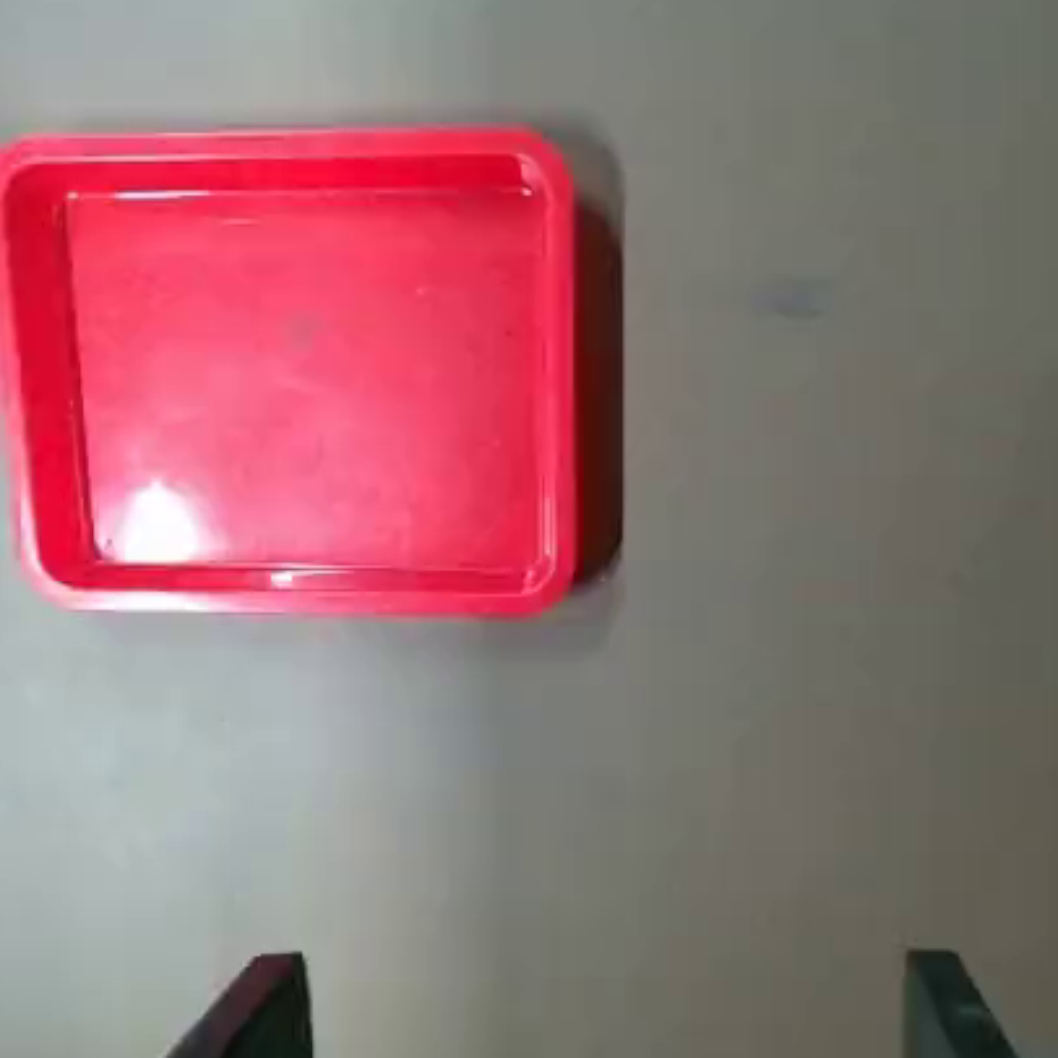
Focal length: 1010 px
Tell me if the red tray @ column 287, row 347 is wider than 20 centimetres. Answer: Yes.
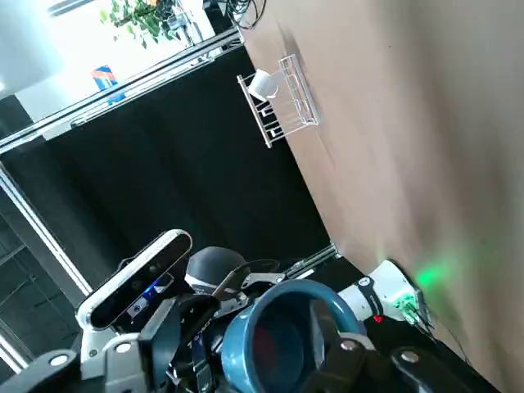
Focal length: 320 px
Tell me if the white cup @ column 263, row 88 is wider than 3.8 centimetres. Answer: Yes.
